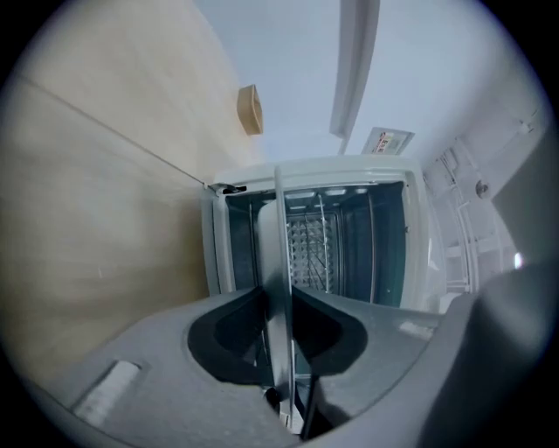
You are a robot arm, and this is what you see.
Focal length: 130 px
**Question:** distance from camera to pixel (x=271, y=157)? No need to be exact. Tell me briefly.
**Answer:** The camera sees pixel (x=271, y=157) at a depth of 1473 mm.

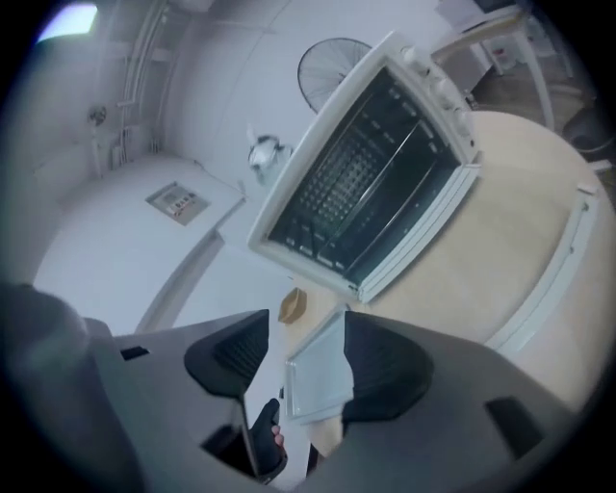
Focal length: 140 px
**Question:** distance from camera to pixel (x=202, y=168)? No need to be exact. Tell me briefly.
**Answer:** The camera sees pixel (x=202, y=168) at a depth of 1604 mm.

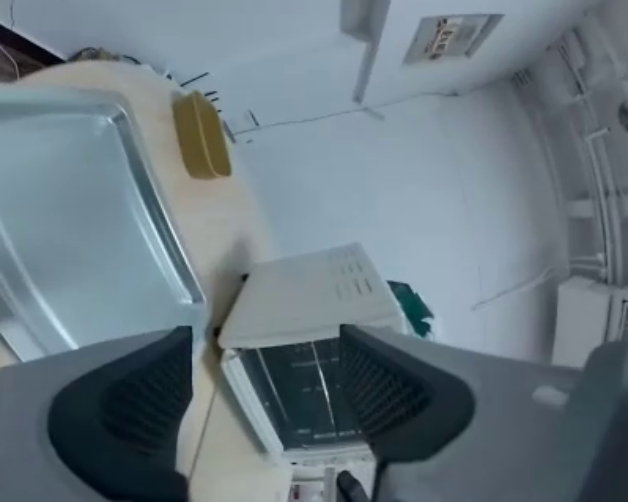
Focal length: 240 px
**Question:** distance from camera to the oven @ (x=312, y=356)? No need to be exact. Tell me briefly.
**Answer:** The camera sees the oven @ (x=312, y=356) at a depth of 657 mm.

